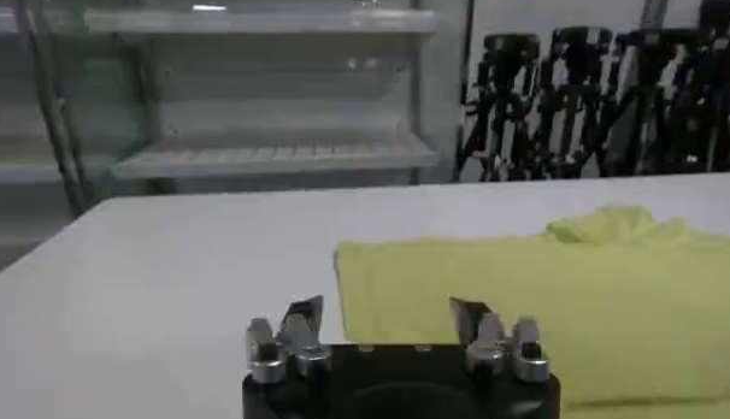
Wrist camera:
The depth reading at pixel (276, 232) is 2ft.
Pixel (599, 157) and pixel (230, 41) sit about 4ft from each other.
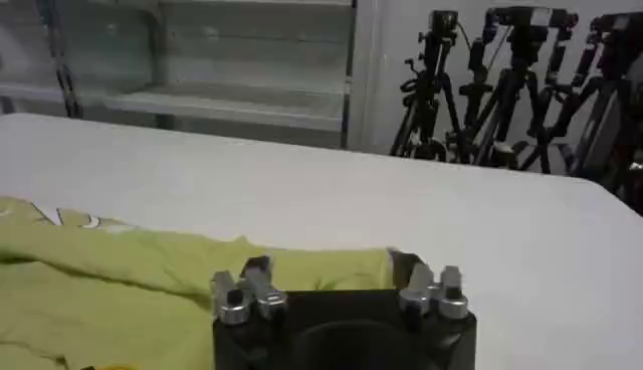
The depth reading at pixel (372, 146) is 5ft.
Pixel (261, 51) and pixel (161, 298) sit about 4ft from each other.
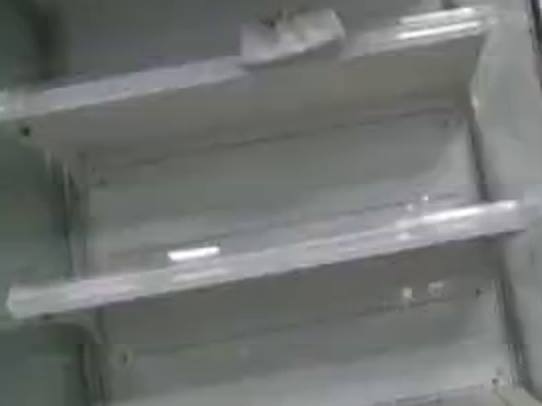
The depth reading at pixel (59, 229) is 5ft.
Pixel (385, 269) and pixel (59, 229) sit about 2ft from each other.
